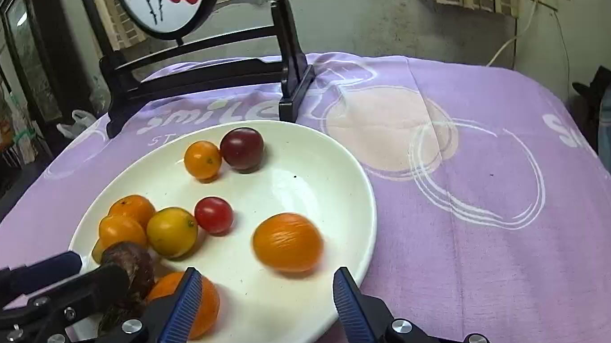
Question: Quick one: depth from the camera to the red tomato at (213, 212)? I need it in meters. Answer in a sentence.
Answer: From the viewpoint of this photo, the red tomato at (213, 212) is 0.20 meters away.

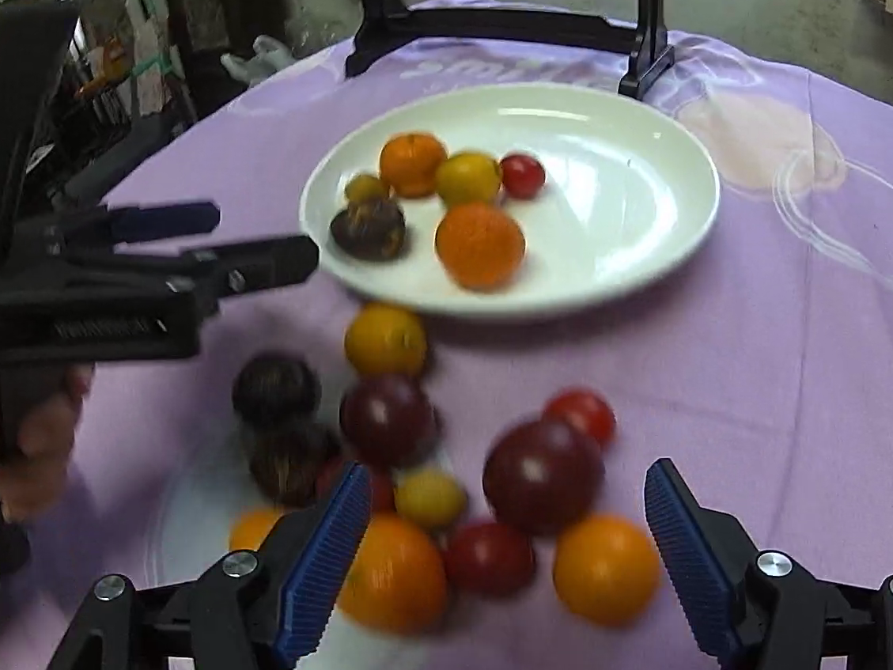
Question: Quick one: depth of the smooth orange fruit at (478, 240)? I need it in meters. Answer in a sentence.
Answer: From the viewpoint of this photo, the smooth orange fruit at (478, 240) is 0.23 meters away.

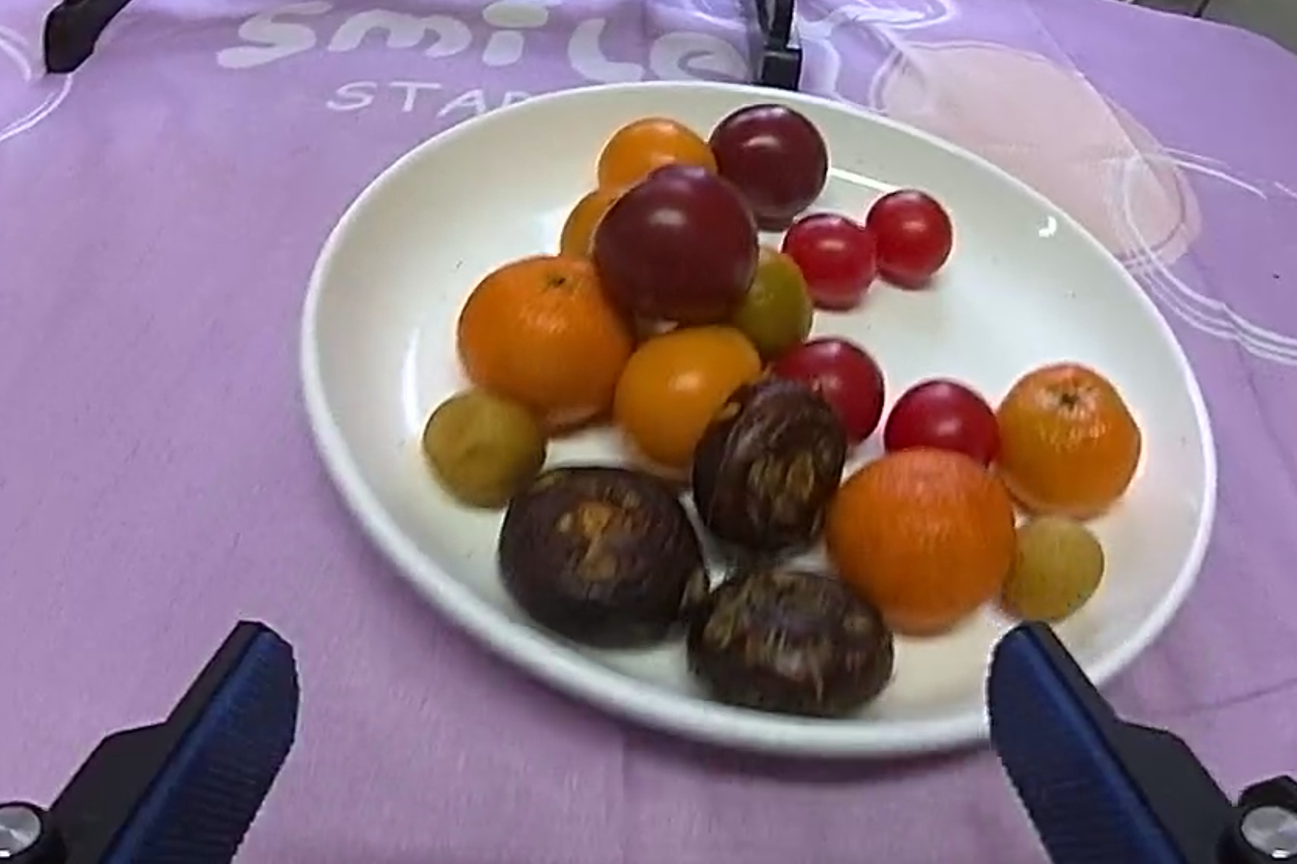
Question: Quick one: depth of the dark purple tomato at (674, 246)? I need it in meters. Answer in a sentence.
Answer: From the viewpoint of this photo, the dark purple tomato at (674, 246) is 0.22 meters away.

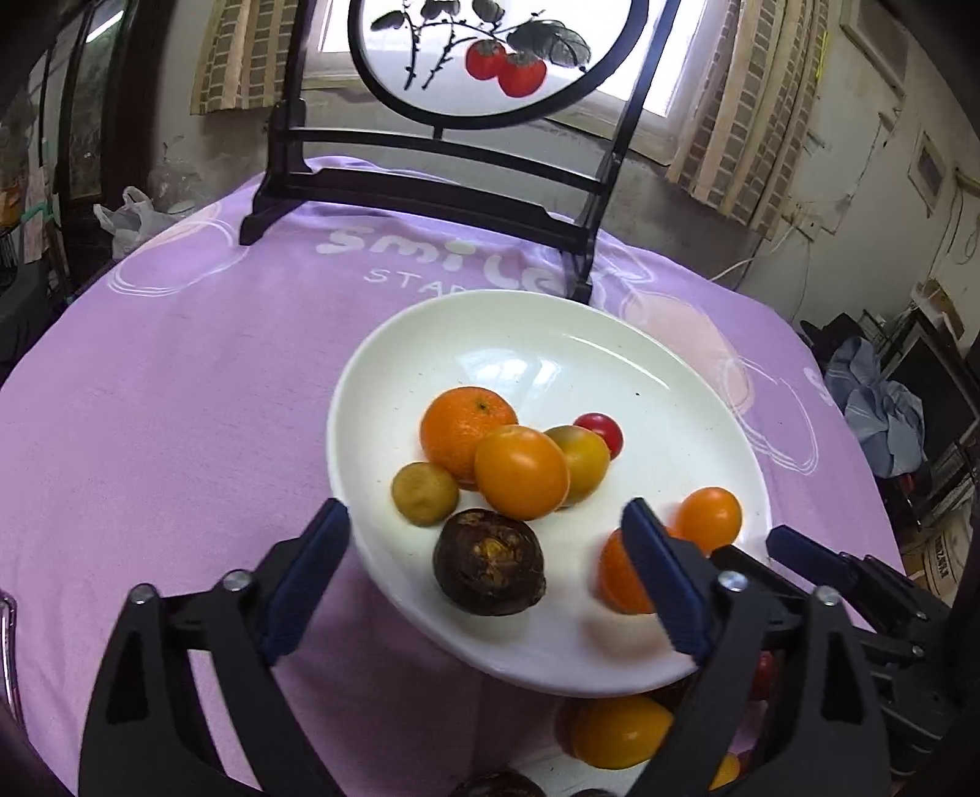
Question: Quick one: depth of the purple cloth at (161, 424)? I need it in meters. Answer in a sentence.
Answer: From the viewpoint of this photo, the purple cloth at (161, 424) is 0.15 meters away.

